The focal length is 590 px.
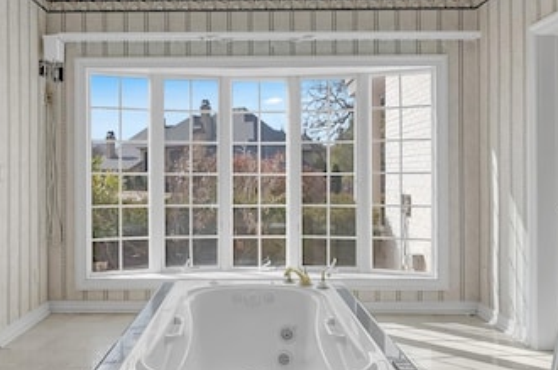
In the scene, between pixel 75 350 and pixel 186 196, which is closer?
pixel 75 350

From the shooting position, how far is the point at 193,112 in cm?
474

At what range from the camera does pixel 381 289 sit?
4633 millimetres

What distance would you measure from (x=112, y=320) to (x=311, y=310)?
2.02 metres

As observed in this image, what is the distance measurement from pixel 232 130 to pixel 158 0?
1151 millimetres

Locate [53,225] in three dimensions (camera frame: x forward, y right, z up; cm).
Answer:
(448, -174, -31)

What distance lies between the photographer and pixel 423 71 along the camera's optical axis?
15.3ft

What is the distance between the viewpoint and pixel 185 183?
4.72 metres

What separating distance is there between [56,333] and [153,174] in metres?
1.40

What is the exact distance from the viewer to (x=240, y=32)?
4407 millimetres

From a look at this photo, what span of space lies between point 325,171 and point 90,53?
2.05m

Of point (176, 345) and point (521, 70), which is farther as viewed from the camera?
point (521, 70)

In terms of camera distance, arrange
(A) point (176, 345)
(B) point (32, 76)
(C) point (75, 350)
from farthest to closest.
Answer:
(B) point (32, 76)
(C) point (75, 350)
(A) point (176, 345)

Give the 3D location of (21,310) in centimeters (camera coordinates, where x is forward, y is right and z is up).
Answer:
(399, -178, -86)

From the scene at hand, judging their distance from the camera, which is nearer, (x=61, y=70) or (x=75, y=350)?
(x=75, y=350)

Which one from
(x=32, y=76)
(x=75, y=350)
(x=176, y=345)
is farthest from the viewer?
(x=32, y=76)

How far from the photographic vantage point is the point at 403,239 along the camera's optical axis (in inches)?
186

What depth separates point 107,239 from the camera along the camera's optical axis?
15.1ft

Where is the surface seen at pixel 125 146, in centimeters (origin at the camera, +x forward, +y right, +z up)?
(464, -122, 31)

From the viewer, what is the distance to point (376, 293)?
4635 millimetres

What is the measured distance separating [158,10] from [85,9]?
562 millimetres

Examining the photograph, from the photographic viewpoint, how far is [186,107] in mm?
4725

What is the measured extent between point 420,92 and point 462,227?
3.58 ft
